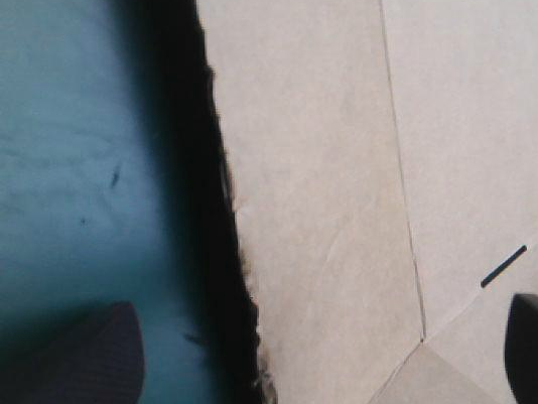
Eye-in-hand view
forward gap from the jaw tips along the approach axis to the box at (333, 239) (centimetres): 6
